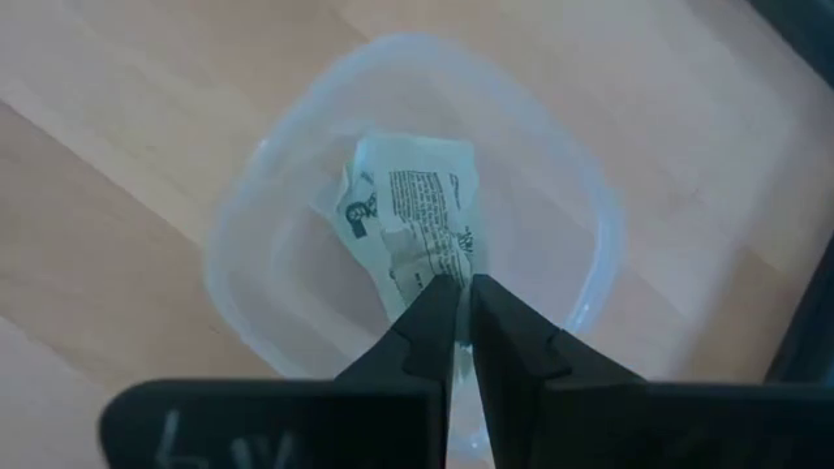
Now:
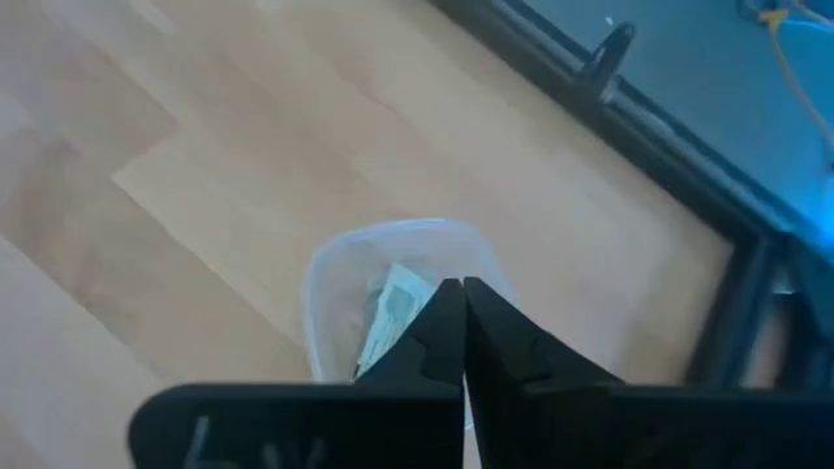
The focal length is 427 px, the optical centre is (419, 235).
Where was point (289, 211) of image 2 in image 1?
[243, 95]
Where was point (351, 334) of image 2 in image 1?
[351, 283]
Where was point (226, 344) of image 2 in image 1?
[164, 309]
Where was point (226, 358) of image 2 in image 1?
[166, 330]
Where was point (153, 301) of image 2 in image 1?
[35, 250]
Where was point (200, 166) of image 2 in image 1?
[81, 17]
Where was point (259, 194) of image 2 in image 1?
[191, 68]
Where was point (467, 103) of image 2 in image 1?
out of view
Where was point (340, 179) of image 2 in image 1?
[321, 39]
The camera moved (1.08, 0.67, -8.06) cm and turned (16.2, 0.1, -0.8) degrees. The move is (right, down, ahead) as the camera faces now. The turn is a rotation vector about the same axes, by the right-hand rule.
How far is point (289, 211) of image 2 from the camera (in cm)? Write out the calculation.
In image 1: (243, 95)
Lens distortion: small
Corrected for the turn = (243, 95) rotated by (-16.2, -0.1, 0.8) degrees = (252, 218)
Disparity in x = 252 - 289 = -37 px
Pixels from centre = 252 - 419 = -167 px
Depth = (focal length * move right - pixels from centre * move ahead) / disparity = (427 * 1.08 - (-167) * (-8.06)) / (-37) = (461.16 - 1346.02) / (-37) = -884.86 / (-37) = 23.9 cm
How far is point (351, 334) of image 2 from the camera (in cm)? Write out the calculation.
In image 1: (351, 283)
Lens distortion: small
Corrected for the turn = (351, 283) rotated by (-16.2, -0.1, 0.8) degrees = (343, 412)
Disparity in y = 412 - 334 = 78 px
Pixels from centre = 412 - 235 = 177 px
Depth = (focal length * move down - pixels from centre * move ahead) / disparity = (427 * 0.67 - 177 * (-8.06)) / 78 = (286.09 - (-1426.62)) / 78 = 1712.71 / 78 = 22.0 cm
